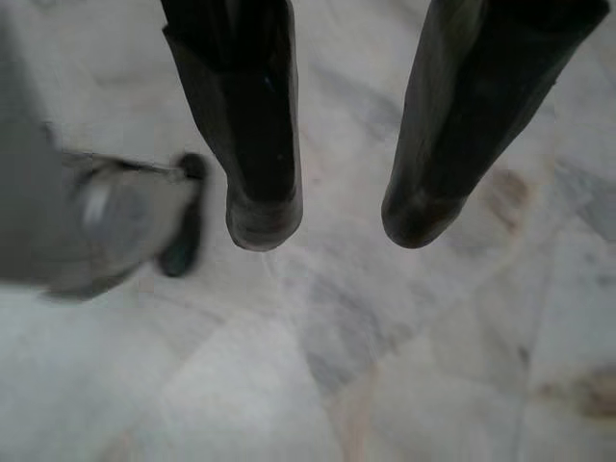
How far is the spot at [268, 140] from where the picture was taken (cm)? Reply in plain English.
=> The distance from the camera to the spot at [268, 140] is 6.0 centimeters.
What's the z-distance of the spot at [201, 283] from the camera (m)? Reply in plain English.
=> The spot at [201, 283] is at a depth of 0.587 meters.
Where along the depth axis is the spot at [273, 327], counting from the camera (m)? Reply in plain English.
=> The depth of the spot at [273, 327] is 0.595 meters.
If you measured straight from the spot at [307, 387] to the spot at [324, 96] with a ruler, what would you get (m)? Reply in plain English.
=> The spot at [307, 387] and the spot at [324, 96] sit about 0.487 meters from each other.
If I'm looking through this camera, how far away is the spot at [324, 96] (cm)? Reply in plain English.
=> From where the picture was taken, the spot at [324, 96] is about 66.3 centimeters away.
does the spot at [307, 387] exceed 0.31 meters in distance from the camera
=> Yes.
